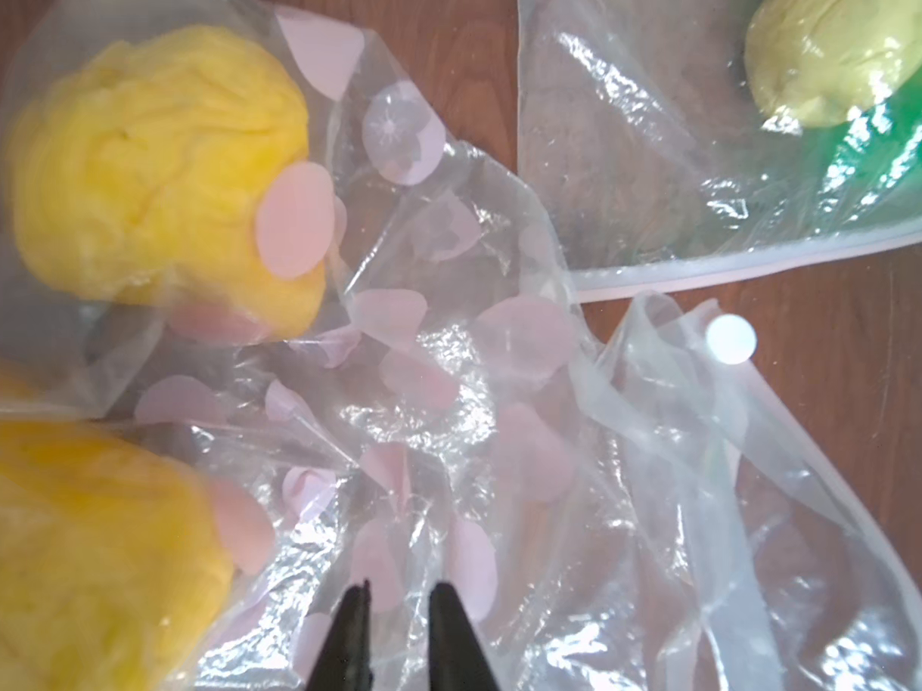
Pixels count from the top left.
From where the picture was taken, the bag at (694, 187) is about ten inches away.
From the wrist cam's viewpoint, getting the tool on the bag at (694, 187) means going up.
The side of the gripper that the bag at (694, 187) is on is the right.
